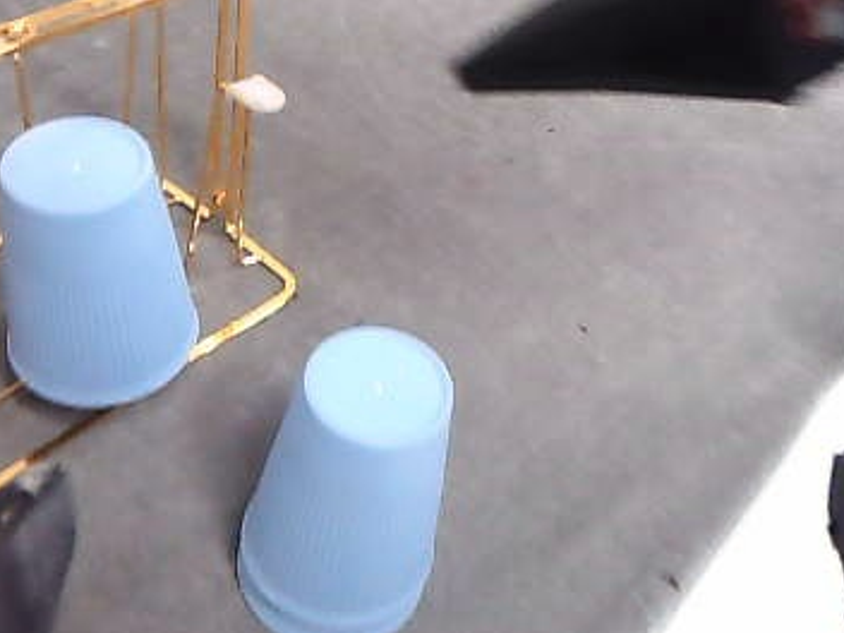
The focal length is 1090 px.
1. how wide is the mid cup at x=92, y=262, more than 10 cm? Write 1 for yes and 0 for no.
0
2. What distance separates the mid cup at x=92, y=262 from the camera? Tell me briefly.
The mid cup at x=92, y=262 lies at roughly 42.9 cm from the camera.
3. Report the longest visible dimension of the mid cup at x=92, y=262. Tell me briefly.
End to end, the mid cup at x=92, y=262 spans about 13.0 cm.
